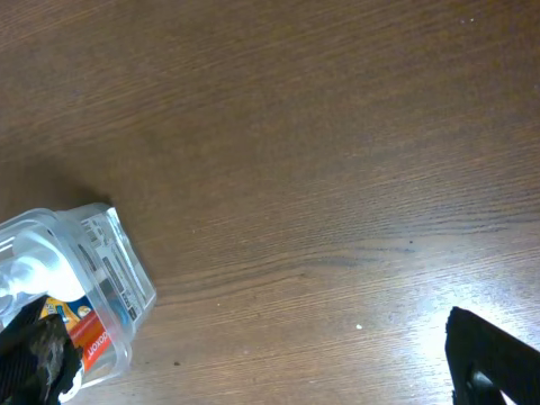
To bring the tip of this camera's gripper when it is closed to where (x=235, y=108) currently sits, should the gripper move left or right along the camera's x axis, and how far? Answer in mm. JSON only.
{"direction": "left", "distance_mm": 22}

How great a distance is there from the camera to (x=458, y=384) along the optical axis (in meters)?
0.087

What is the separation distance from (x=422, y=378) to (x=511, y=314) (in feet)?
0.318

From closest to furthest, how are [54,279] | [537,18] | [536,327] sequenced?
[54,279] < [537,18] < [536,327]

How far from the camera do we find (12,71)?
1.018ft

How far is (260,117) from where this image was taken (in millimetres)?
309

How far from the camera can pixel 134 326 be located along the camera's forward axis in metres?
0.280

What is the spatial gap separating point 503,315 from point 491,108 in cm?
17.9

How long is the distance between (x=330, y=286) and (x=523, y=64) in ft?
0.768

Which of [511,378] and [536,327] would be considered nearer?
[511,378]

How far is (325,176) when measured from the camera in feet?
1.038

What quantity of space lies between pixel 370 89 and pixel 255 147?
0.104 m

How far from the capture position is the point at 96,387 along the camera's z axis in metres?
0.373

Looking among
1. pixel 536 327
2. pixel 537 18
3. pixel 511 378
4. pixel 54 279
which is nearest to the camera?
pixel 511 378

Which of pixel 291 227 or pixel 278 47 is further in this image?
pixel 291 227

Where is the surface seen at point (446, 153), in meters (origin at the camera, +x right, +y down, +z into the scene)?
(0.143, -0.040, 0.308)

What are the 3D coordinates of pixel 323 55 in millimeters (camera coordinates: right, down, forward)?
(43, -119, 298)

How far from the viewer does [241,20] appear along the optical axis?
0.968 feet

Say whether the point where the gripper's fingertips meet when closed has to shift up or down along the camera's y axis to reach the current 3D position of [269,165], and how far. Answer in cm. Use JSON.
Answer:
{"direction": "up", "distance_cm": 6.6}

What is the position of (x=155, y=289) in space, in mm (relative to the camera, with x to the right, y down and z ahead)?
(-111, 84, 346)

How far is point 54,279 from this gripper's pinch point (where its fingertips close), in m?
0.196

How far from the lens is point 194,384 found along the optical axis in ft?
1.196

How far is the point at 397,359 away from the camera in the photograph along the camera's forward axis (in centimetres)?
34.7

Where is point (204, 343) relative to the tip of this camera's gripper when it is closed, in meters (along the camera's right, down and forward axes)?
(-0.058, 0.104, 0.260)

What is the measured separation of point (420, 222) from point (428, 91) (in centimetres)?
10.7

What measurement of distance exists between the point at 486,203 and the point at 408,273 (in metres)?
0.086

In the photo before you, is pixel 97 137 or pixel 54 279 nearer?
pixel 54 279
